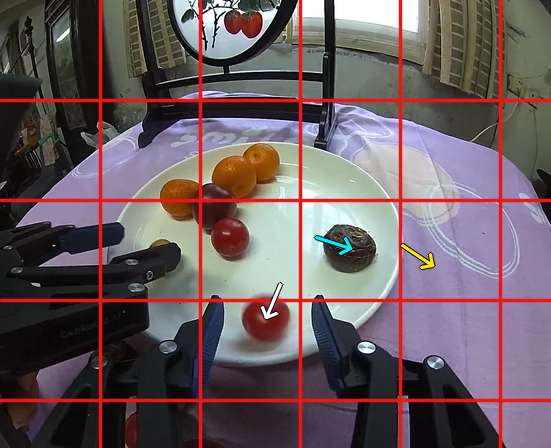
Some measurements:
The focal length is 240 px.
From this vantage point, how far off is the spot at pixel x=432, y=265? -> 7.3 inches
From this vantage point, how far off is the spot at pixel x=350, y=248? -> 6.7 inches
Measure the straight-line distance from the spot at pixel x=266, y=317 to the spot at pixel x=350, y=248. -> 3.1 inches
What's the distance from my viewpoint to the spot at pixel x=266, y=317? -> 5.2 inches
